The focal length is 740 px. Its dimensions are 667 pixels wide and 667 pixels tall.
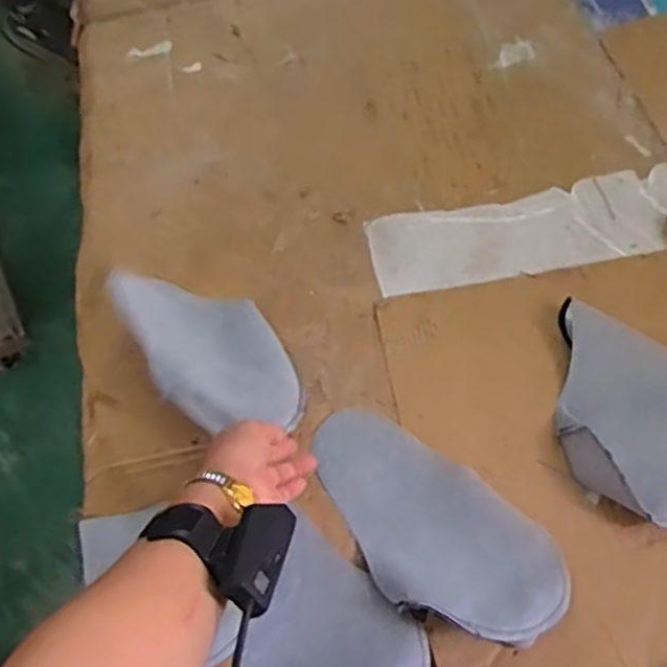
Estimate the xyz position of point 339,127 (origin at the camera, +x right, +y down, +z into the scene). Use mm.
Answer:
(8, -271, 985)

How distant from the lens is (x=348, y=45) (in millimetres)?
1083

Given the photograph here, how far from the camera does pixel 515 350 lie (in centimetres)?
80.5

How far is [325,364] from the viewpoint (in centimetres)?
81.5

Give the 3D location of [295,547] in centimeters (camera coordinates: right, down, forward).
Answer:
(-3.6, 20.6, 70.8)

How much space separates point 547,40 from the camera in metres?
1.071

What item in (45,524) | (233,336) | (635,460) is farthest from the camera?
(45,524)

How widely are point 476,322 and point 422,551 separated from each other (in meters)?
0.269

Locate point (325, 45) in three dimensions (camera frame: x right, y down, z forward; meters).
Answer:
(-0.011, -0.415, 1.086)

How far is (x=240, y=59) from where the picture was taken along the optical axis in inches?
43.36

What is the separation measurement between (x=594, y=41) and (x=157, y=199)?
2.143 feet

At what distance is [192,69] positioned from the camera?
1.098 meters

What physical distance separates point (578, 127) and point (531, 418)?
0.433m

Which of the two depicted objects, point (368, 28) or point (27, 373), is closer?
point (368, 28)

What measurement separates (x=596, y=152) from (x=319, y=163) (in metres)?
0.357

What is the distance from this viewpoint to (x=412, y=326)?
0.833 metres

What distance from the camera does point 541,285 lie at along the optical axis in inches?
33.23

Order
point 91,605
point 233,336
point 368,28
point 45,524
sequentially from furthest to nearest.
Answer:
point 45,524 > point 368,28 > point 233,336 > point 91,605

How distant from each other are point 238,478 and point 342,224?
1.457ft

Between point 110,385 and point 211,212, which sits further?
point 211,212

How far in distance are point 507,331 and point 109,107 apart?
645mm

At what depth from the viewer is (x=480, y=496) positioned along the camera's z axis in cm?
72.5

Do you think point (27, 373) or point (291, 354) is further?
point (27, 373)
